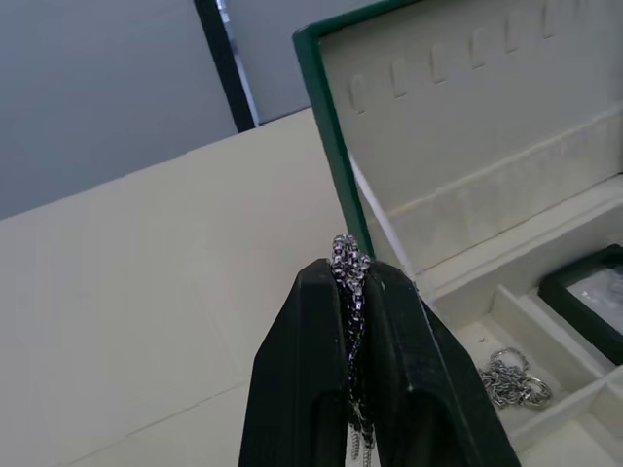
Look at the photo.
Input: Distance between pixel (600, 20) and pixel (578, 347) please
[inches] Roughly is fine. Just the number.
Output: 8
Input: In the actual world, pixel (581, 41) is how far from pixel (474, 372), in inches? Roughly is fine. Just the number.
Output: 10
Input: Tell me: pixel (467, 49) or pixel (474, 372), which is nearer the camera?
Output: pixel (474, 372)
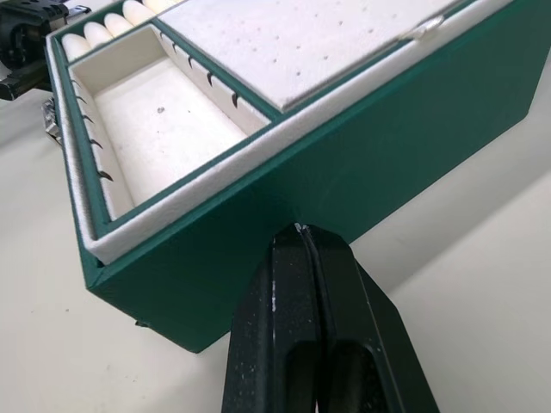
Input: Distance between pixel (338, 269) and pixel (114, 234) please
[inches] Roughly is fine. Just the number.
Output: 2
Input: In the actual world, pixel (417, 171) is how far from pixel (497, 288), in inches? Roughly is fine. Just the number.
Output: 2
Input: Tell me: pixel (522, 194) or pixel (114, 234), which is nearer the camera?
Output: pixel (114, 234)
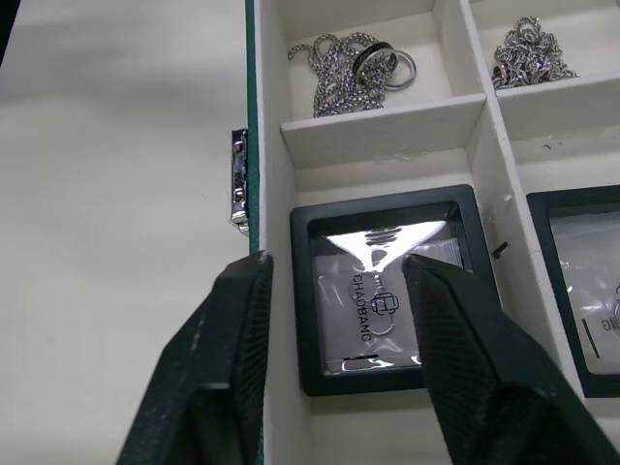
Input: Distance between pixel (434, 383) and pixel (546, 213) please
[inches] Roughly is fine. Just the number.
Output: 4
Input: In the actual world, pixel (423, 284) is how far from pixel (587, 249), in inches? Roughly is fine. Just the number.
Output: 4
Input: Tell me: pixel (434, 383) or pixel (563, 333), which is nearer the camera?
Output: pixel (434, 383)
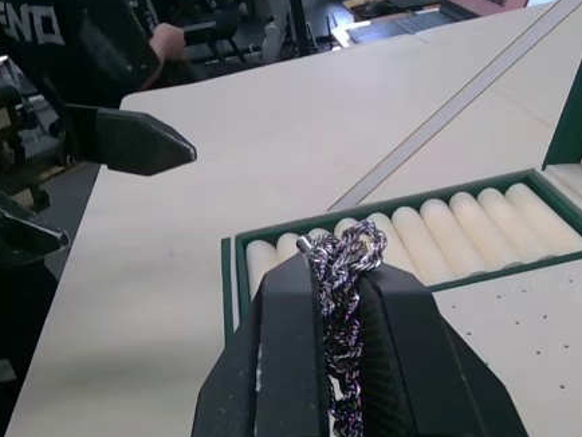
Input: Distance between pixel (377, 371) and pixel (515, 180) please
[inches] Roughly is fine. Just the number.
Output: 8
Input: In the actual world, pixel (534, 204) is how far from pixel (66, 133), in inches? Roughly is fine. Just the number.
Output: 8
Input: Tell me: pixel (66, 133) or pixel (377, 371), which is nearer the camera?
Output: pixel (377, 371)
